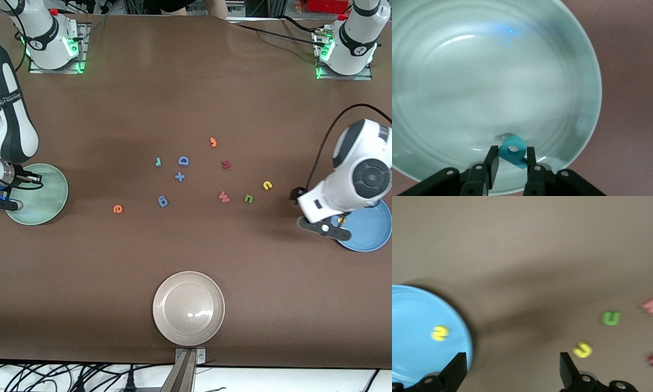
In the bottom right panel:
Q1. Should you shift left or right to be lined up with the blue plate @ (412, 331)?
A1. Left.

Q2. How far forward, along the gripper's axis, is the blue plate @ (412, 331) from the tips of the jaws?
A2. About 9.4 cm.

